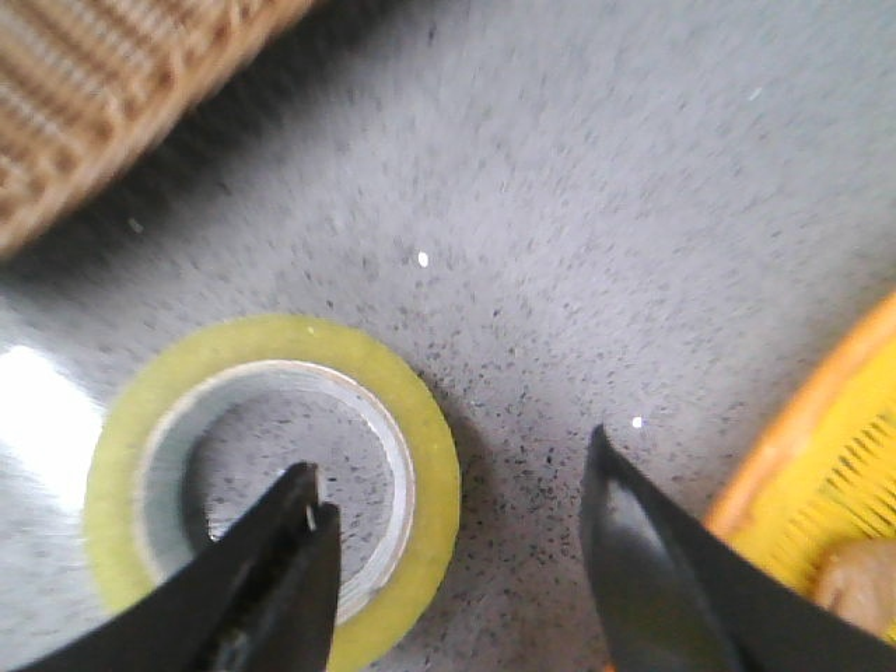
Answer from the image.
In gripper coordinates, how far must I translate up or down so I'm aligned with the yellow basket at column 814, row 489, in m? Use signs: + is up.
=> -0.08
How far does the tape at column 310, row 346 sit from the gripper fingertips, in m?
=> 0.11
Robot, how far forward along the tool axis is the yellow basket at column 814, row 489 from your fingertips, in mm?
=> 131
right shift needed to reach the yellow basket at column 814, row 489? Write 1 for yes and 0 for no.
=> 1
